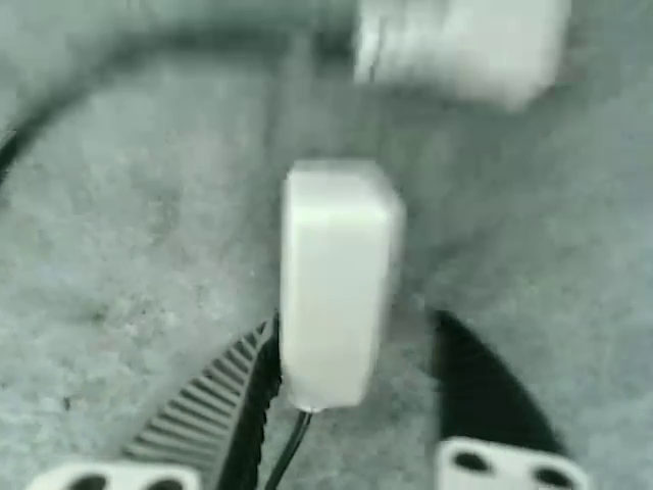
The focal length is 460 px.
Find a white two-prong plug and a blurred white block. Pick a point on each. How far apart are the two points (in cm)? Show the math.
White two-prong plug: pixel (337, 281), depth ~ 9.8 cm
Blurred white block: pixel (464, 46), depth ~ 10.4 cm
Offset in the image plane ~ 6.0 cm
Depth offset = 10.4 - 9.8 = 0.6 cm
Distance = sqrt(offset in the image plane**2 + depth offset**2) = sqrt(6.0**2 + 0.6**2) = 6.0 cm
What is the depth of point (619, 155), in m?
0.115
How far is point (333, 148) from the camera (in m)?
0.109
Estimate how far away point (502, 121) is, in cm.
11.0
